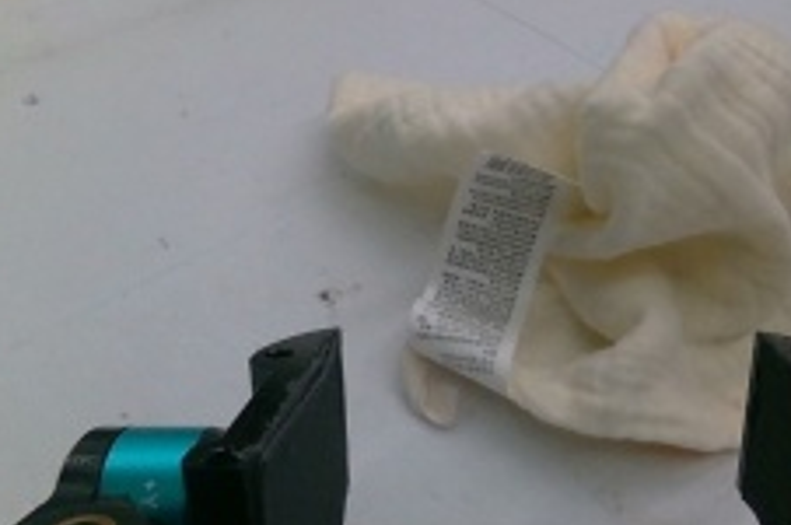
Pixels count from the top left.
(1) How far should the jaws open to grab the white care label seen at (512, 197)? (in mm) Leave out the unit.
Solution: 27
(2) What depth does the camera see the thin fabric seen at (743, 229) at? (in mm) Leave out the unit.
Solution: 191
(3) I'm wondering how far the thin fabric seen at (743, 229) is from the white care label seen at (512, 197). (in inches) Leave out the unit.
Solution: 2
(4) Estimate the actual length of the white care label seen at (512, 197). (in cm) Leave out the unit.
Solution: 6
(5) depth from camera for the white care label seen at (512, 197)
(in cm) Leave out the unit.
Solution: 20
